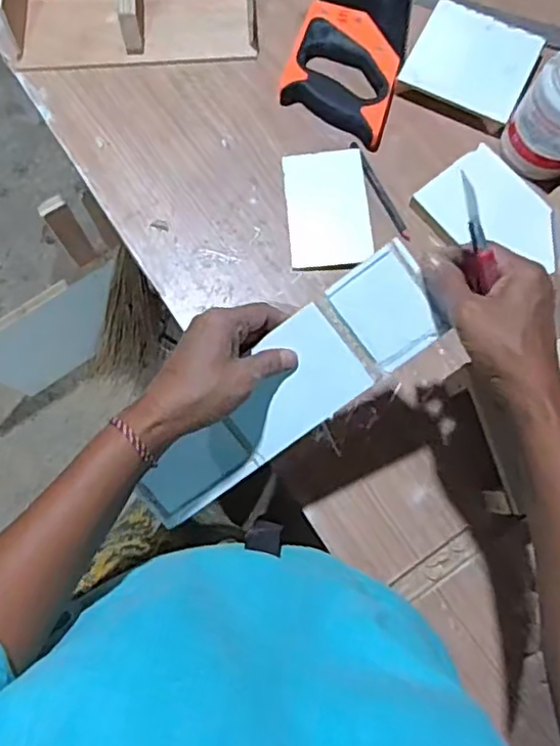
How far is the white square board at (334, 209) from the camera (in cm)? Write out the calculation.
Endpoints: (321, 151), (334, 269)
Real size ≈ 11.8 cm
Size in the image = sqrt((334 - 321)^2 + (269 - 151)^2) = 119 px
Focal length ≈ 620 px
Depth = focal length * real size / size in the image = 620 * 11.8 / 119 = 61.5 cm
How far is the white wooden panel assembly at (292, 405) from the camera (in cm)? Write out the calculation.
Endpoints: (141, 493), (424, 284)
Real size ≈ 24.8 cm
Size in the image = sqrt((424 - 141)^2 + (493 - 284)^2) = 352 px
Depth = focal length * real size / size in the image = 620 * 24.8 / 352 = 43.7 cm
